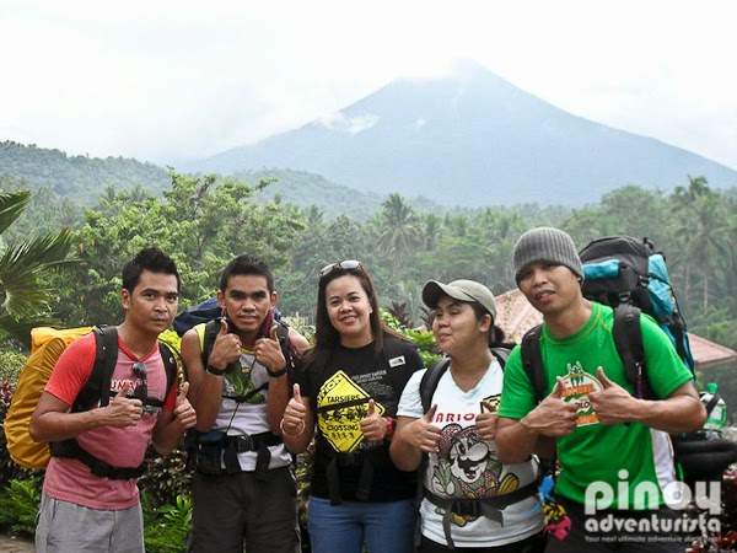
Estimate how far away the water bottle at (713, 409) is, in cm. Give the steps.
Opposite edges: (712, 382), (716, 432)
Physical size ≈ 15.2 cm
Size in pixels = √((716 − 712)² + (432 − 382)²) = 50 px
Focal length ≈ 820 px
Depth = focal length × physical size ÷ size in pixels = 820 × 15.2 ÷ 50 = 249.3 cm
